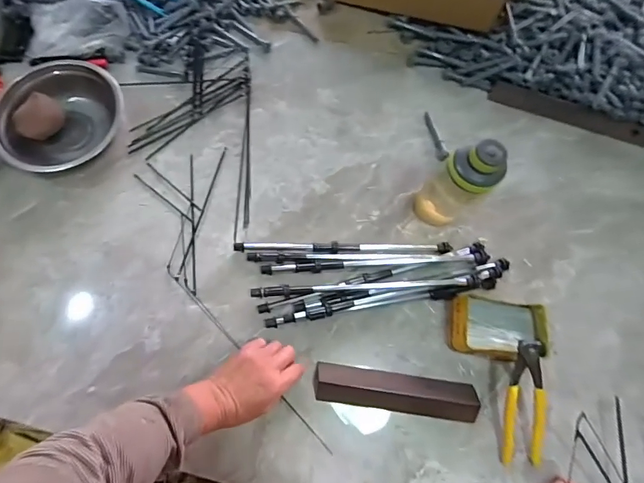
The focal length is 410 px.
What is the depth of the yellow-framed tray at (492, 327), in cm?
59.1
